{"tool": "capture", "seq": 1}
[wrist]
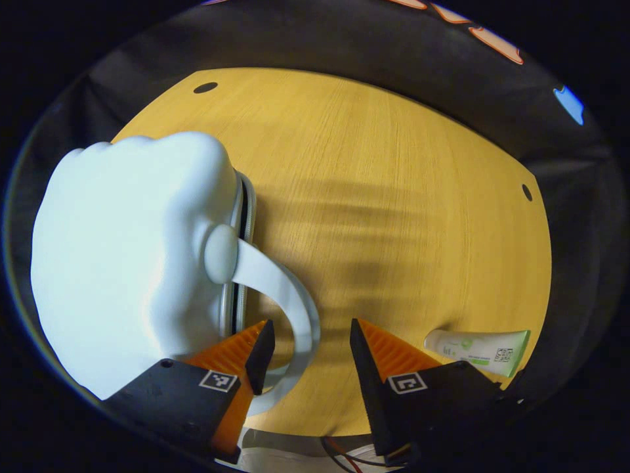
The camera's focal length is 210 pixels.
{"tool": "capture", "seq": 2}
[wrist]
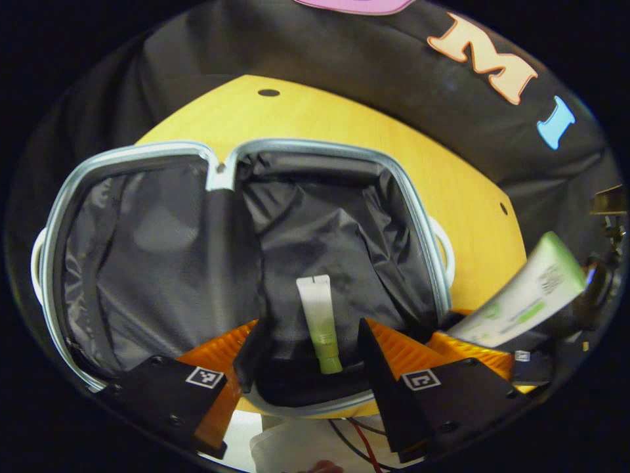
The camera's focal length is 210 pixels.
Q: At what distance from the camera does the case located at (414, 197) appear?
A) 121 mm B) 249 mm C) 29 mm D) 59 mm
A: B
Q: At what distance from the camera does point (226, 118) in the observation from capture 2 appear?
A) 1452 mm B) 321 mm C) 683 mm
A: B
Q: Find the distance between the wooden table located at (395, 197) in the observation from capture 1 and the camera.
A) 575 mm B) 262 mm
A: B
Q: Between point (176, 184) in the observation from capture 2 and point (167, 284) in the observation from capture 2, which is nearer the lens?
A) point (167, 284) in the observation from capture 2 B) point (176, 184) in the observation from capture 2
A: A
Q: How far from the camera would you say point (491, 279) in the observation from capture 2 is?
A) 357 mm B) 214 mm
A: A
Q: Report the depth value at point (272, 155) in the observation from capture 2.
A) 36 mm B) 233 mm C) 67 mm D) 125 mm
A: B
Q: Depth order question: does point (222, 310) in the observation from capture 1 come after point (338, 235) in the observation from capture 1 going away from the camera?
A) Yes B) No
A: B
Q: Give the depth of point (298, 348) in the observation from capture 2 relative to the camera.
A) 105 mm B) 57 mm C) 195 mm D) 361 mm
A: C
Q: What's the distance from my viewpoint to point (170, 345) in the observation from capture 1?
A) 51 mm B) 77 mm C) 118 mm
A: B
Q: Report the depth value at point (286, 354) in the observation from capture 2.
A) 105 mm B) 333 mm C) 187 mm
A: C
